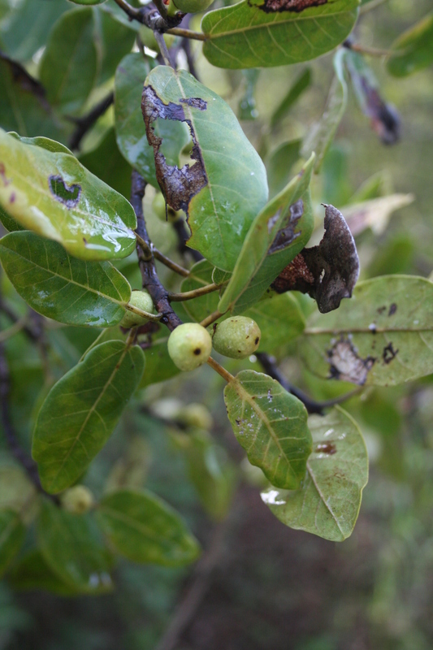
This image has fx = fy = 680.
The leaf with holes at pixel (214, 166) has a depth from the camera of 16.4 cm.
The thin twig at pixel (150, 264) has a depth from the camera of 17.8 cm.
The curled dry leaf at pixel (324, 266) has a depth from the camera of 17.0 cm.
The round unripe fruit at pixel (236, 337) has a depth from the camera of 16.1 cm.
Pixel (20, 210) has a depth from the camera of 13.4 cm.
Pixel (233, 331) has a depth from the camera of 16.2 cm.
